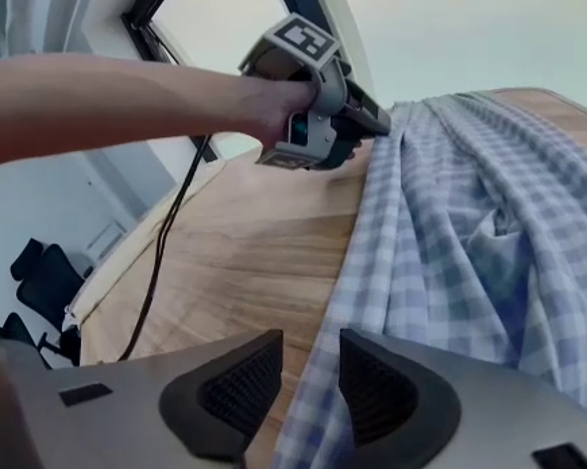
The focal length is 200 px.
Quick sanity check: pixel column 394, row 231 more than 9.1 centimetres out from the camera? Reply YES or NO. YES
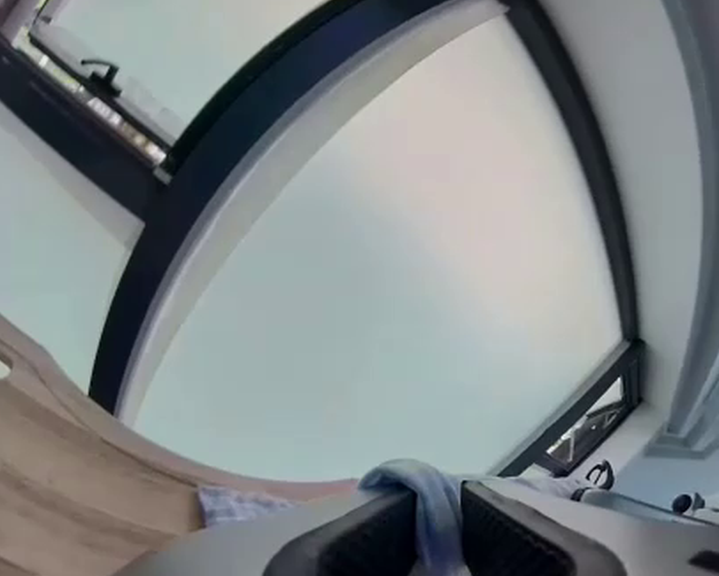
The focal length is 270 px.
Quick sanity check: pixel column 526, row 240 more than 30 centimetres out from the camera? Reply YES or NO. YES
